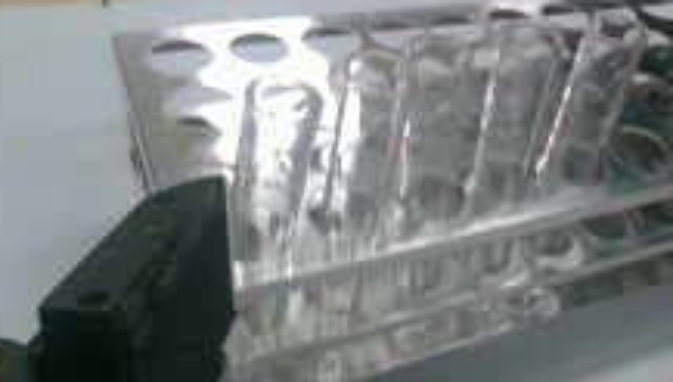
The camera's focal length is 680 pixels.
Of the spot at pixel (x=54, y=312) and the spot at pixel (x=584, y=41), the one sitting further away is the spot at pixel (x=584, y=41).
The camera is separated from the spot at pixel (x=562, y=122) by 19.8 centimetres.
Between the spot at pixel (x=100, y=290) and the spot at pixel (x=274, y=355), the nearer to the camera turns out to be the spot at pixel (x=100, y=290).
